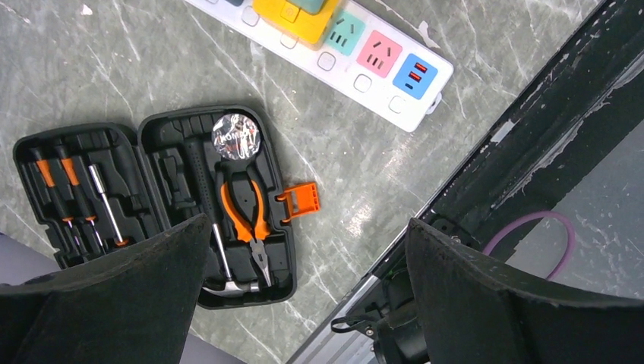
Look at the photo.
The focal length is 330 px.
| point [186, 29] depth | 35 cm |
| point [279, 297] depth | 42 cm |
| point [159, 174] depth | 37 cm |
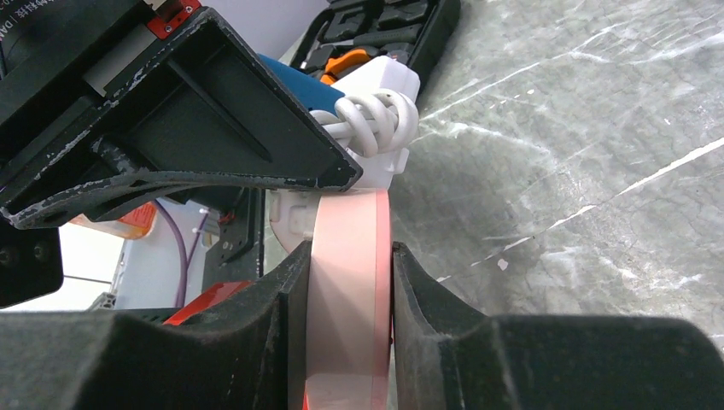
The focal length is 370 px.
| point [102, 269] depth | 191 cm |
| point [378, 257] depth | 12 cm |
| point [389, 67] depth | 20 cm |
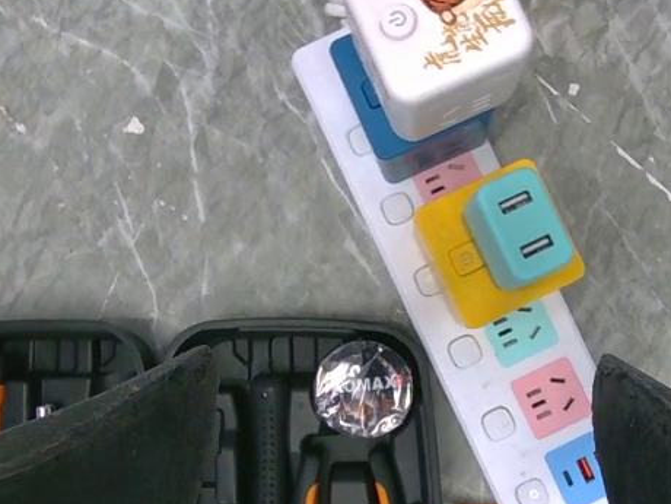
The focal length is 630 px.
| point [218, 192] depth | 39 cm |
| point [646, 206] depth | 34 cm |
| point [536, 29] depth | 36 cm |
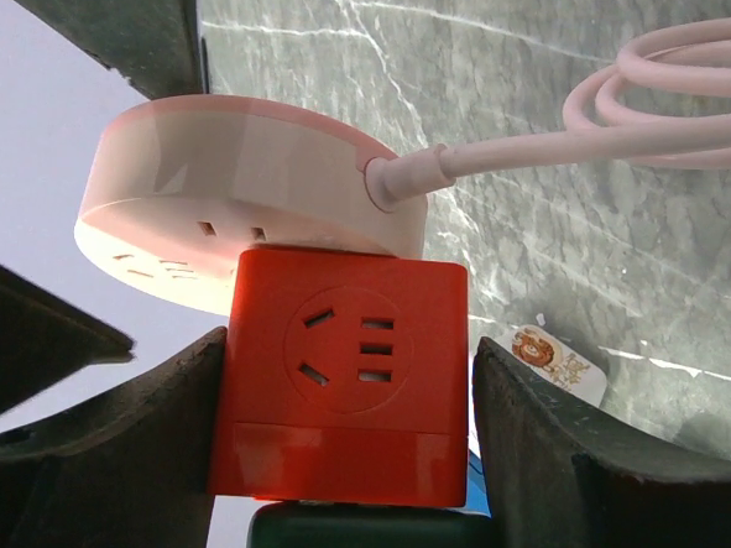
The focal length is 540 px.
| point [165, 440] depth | 9 cm |
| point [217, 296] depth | 17 cm |
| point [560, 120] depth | 27 cm |
